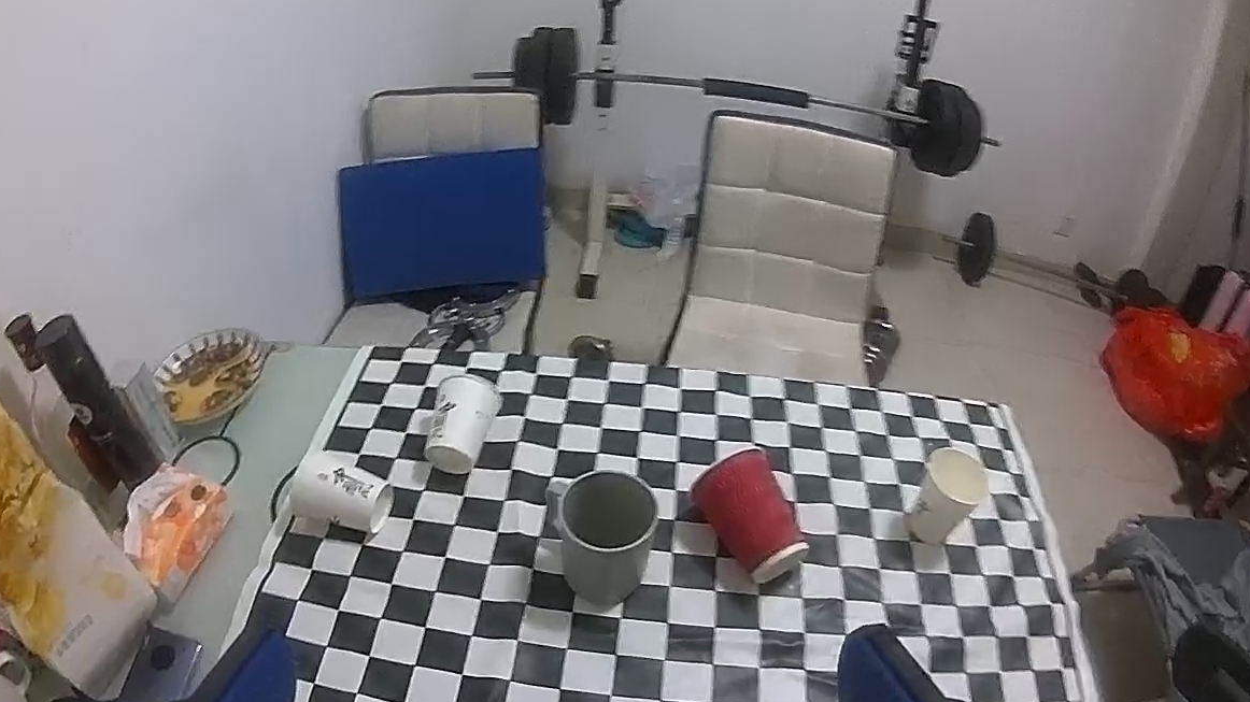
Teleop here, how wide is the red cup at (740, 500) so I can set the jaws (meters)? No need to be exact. Approximately 0.07 m.
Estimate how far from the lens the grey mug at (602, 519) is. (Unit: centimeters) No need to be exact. Around 59 cm.
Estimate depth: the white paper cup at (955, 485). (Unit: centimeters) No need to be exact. About 58 cm.
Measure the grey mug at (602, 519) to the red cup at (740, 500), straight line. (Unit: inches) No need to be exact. Close to 5 in.
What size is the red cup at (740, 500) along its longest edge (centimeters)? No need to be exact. Looks like 12 cm.
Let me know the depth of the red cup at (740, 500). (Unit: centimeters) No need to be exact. 59 cm, roughly.
